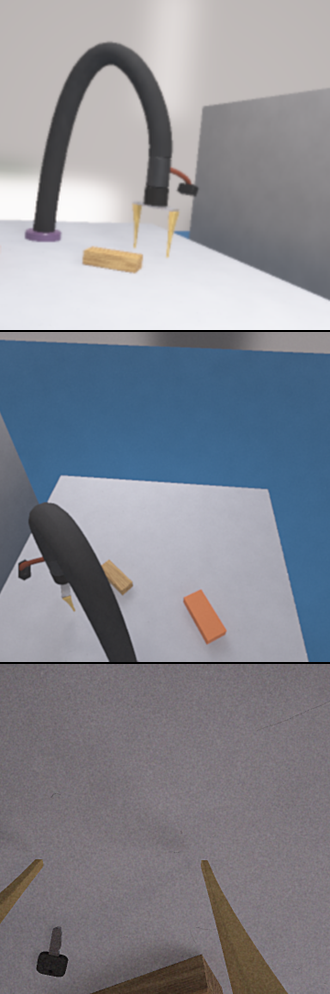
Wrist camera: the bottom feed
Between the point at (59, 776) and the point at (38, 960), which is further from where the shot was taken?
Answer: The point at (38, 960)
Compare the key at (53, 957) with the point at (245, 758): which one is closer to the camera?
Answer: The point at (245, 758)
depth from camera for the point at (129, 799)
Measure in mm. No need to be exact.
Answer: 157 millimetres
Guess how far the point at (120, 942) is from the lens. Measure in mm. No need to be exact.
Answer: 202 millimetres
